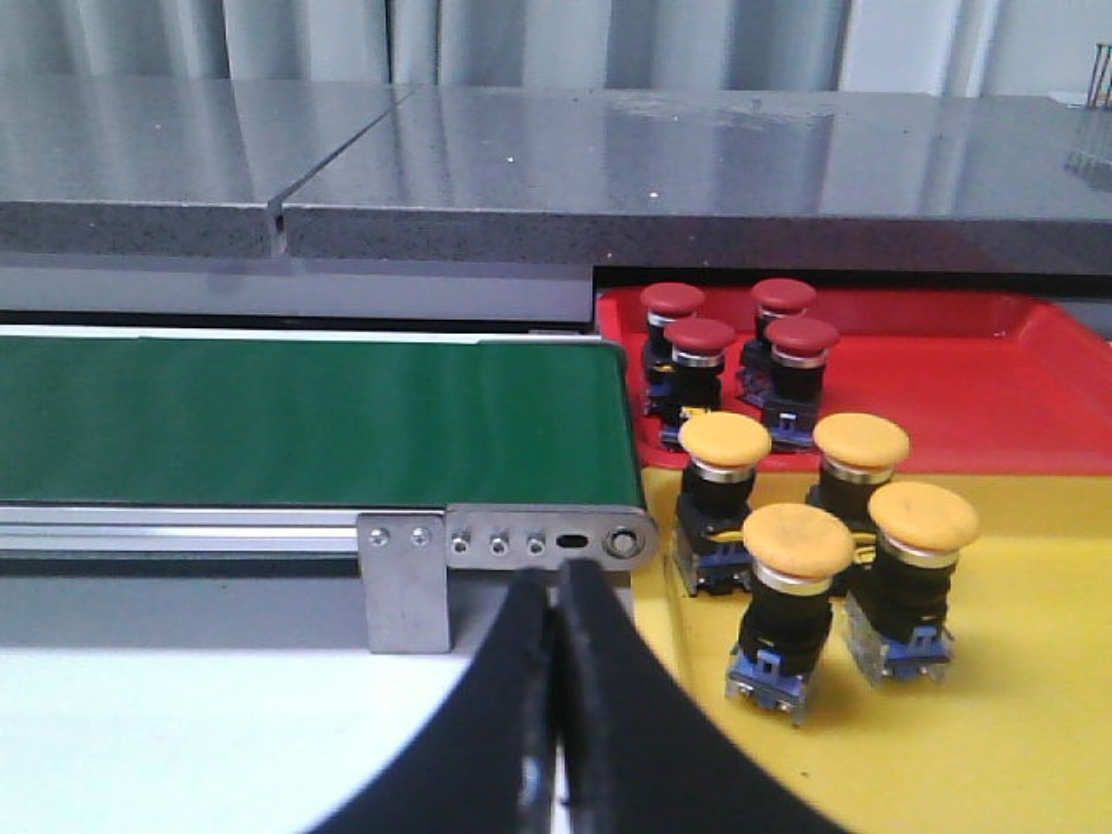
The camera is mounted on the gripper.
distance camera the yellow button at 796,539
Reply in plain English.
29.7 cm from the camera.
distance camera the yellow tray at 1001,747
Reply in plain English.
30.9 cm from the camera.
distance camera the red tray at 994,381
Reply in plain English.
56.8 cm from the camera.
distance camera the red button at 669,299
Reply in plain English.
49.7 cm from the camera.
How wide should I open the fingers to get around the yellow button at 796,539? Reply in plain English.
It's about 3.6 cm across.
